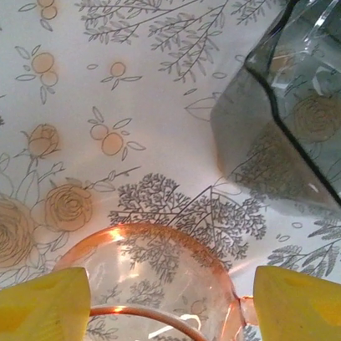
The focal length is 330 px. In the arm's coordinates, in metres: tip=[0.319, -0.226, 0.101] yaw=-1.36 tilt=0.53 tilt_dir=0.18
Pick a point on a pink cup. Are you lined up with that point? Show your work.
Pink cup: at (145, 254)
Where the gripper would land: (168, 238)
Gap right in the picture ≈ -0.012 m
Gap up in the picture ≈ -0.010 m
Picture right, in the arm's axes = (cos(yaw), sin(yaw)) = (cos(-1.36), sin(-1.36)) = (0.209, -0.978)
Picture up, in the arm's axes = (-sin(yaw), cos(yaw)) = (0.978, 0.209)
Move = gap right × picture right + gap up × picture up = -0.012 × (0.209, -0.978) + (-0.010) × (0.978, 0.209) = (-0.012, 0.010) m
Target = tip + move = (0.319, -0.226) + (-0.012, 0.010) = (0.307, -0.216) m
Distance to move = √((-0.012)² + 0.010²) = 0.016 m
Lined up (within 0.02 m)? 0.016 < 0.02, so yes
